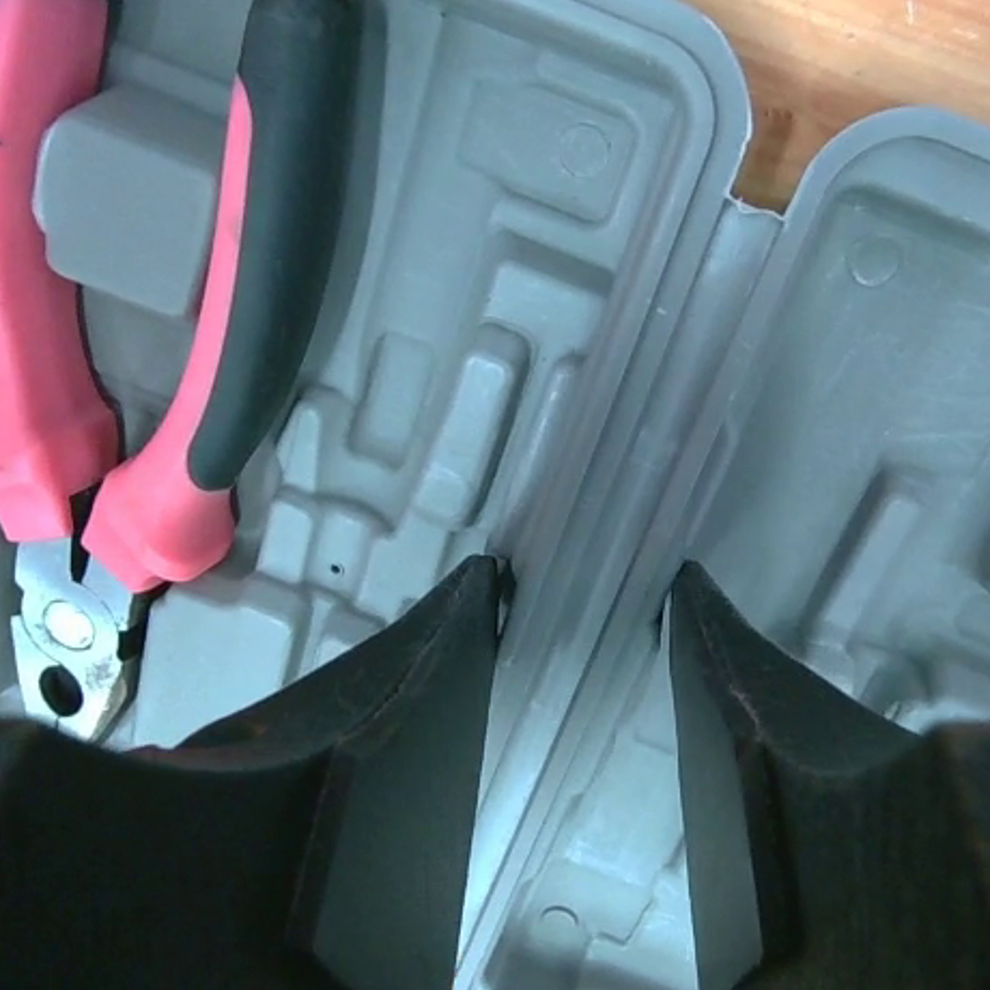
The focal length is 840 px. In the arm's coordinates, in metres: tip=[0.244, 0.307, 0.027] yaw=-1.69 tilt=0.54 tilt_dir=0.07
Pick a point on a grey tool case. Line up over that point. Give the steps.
Grey tool case: pixel (967, 414)
Where the gripper would land: (584, 582)
Offset right in the image ~ 0.062 m
Offset up in the image ~ 0.032 m
Image right, in the arm's axes = (cos(yaw), sin(yaw)) = (cos(-1.69), sin(-1.69)) = (-0.119, -0.993)
Image up, in the arm's axes = (-sin(yaw), cos(yaw)) = (0.993, -0.119)
Move = offset right * image right + offset up * image up = 0.062 * (-0.119, -0.993) + 0.032 * (0.993, -0.119) = (0.024, -0.065) m
Target = tip + move = (0.244, 0.307) + (0.024, -0.065) = (0.268, 0.242) m
Distance to move = sqrt(0.024**2 + (-0.065)**2) = 0.069 m
Already lined up (within 0.02 m)? 0.069 >= 0.02, so no
